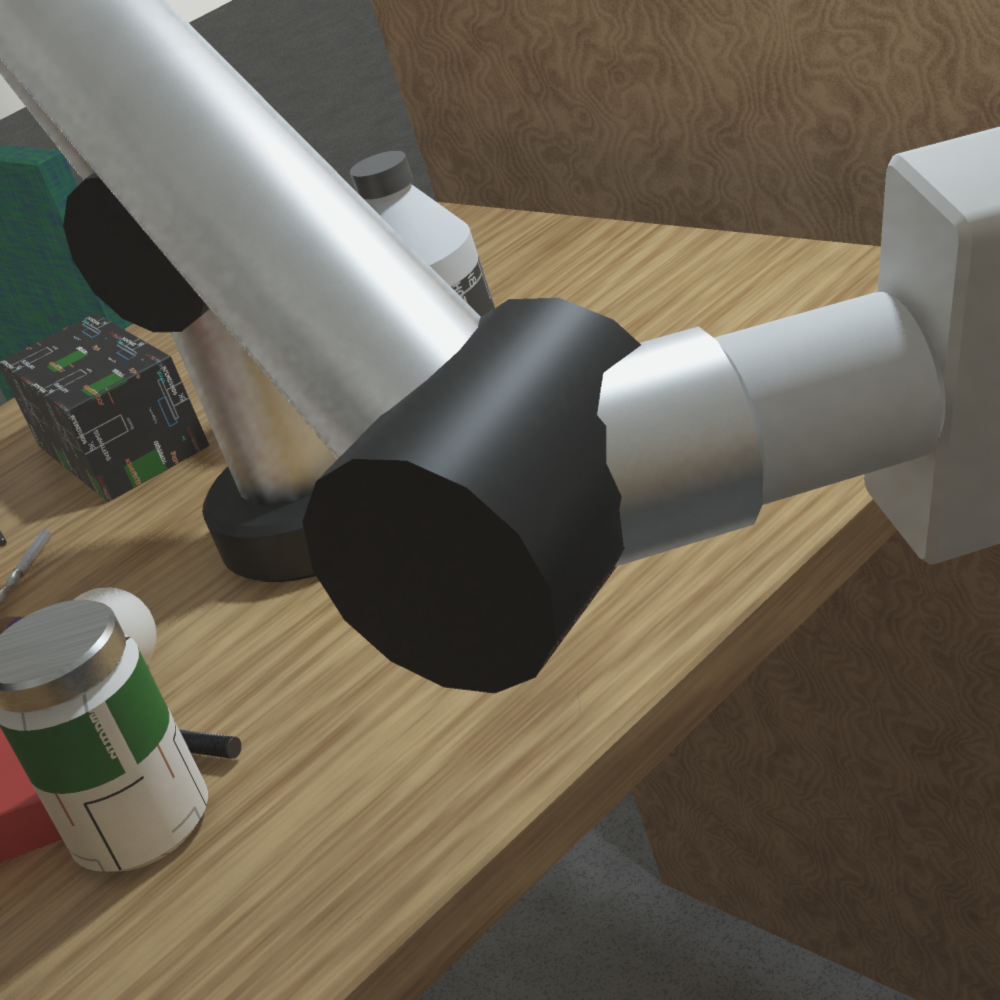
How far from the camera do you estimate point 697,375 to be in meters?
0.499

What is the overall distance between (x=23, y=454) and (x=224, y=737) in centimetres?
42.2

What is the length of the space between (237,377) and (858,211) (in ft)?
1.575

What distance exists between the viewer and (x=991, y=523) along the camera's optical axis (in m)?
0.561

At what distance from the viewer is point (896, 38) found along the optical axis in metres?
1.036

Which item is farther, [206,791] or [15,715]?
[206,791]

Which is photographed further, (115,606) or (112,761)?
(115,606)

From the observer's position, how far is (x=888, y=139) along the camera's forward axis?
1082mm

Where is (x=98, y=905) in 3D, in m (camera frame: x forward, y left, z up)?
(0.707, 0.164, -0.165)

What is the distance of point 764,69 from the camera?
1120 millimetres

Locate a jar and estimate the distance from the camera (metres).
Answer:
[97, 737], 0.681 metres

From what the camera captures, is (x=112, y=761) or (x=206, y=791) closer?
(x=112, y=761)

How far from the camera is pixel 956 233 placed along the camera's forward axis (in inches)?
19.04

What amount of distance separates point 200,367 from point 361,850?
273 mm

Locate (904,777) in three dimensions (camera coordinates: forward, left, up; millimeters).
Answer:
(1437, -335, -230)

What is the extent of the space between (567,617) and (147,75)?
0.262 metres

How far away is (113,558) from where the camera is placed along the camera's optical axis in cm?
95.9

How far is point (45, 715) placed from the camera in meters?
0.676
